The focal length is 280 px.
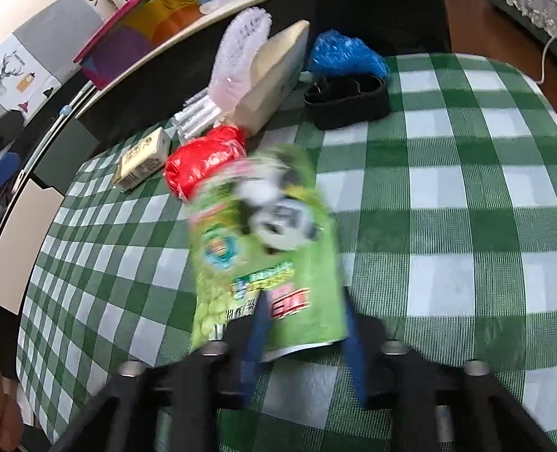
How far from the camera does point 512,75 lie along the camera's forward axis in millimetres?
147

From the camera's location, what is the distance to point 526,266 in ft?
0.296

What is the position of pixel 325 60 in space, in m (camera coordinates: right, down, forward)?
(0.032, -0.125, 0.179)

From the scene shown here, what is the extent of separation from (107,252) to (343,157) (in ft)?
0.815

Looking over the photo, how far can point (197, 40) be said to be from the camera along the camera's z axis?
0.808ft

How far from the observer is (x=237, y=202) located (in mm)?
149

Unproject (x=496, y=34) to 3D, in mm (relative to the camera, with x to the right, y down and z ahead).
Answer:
(809, -756, 613)

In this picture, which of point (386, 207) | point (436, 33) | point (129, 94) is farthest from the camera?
point (129, 94)

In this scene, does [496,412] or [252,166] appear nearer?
[496,412]

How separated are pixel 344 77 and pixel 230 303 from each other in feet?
0.570

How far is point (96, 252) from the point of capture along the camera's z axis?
0.868 ft

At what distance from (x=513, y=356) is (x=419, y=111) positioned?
0.168m

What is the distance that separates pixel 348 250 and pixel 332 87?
0.410ft

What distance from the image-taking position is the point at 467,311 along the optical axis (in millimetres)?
97

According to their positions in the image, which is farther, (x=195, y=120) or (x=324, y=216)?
(x=195, y=120)

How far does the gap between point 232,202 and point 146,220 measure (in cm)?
13.8

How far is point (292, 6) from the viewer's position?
7.75 inches

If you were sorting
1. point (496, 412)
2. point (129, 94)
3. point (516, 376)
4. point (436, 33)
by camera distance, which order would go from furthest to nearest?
point (129, 94) > point (436, 33) > point (516, 376) > point (496, 412)

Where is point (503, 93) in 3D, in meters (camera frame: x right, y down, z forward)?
(0.170, -0.105, 0.143)

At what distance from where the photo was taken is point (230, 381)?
69 mm

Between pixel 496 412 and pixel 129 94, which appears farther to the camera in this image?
pixel 129 94

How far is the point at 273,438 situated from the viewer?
0.337 ft

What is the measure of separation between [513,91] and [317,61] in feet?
0.530
